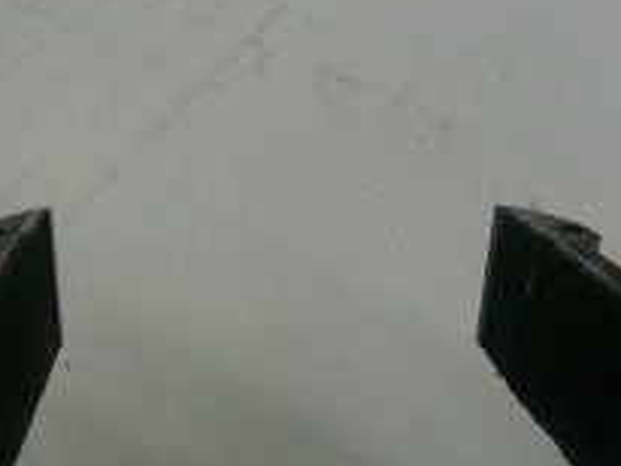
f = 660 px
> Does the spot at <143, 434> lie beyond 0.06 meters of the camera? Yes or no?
Yes.
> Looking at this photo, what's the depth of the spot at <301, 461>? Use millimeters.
About 137 millimeters.
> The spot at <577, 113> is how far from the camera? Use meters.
About 0.21 meters.
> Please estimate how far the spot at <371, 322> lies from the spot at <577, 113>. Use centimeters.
About 10 centimeters.
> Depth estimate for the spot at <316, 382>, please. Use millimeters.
About 147 millimeters.
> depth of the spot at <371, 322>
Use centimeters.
About 16 centimeters.
